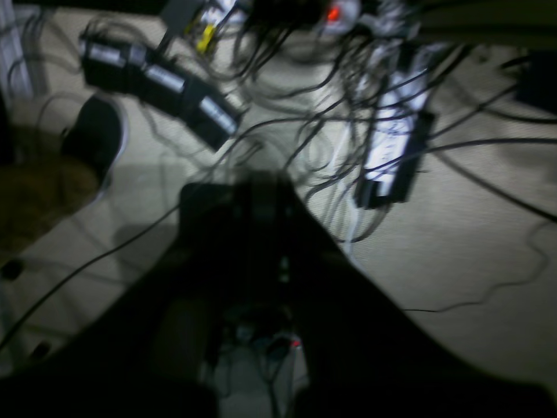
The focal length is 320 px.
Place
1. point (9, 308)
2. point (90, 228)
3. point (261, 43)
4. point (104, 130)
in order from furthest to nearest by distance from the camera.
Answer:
1. point (9, 308)
2. point (90, 228)
3. point (104, 130)
4. point (261, 43)

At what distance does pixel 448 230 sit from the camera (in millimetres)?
806

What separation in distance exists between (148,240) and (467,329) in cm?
96.1

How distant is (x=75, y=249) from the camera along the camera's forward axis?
3.059 ft

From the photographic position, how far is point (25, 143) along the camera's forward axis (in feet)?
2.652

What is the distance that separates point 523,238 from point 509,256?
0.057 meters

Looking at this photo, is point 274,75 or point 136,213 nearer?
point 274,75

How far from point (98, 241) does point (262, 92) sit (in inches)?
25.82

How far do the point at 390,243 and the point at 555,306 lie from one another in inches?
18.64

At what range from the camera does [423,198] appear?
777mm

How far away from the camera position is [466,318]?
0.917m

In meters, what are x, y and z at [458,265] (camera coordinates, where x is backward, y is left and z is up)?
(-0.846, -0.468, -0.148)

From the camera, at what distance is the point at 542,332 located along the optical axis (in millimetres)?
904

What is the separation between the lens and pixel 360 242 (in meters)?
0.841

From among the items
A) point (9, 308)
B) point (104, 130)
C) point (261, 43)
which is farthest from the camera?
point (9, 308)

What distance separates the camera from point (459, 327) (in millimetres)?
934

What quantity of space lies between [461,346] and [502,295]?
0.680 feet

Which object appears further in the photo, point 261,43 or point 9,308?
point 9,308

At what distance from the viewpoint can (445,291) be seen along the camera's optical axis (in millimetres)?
888

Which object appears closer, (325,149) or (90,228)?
(325,149)

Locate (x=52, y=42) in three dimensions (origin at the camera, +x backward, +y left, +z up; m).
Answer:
(-0.695, 0.519, 0.382)

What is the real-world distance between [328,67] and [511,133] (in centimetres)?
41.1

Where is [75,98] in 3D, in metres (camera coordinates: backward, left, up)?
(-0.747, 0.498, 0.270)
